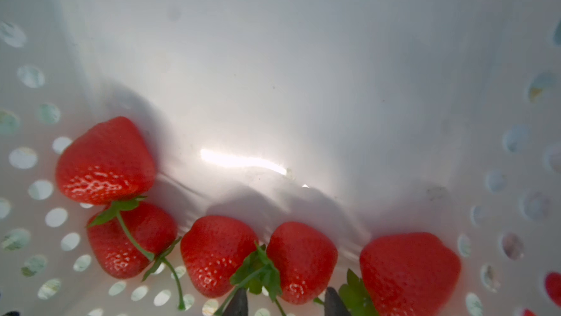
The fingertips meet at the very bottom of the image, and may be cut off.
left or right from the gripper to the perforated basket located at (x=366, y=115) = right
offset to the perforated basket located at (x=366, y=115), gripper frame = right: 4.0 centimeters, up: 6.8 centimeters, forward: 3.9 centimeters
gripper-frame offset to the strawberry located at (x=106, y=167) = left: 8.6 centimeters, up: 4.6 centimeters, forward: 3.3 centimeters
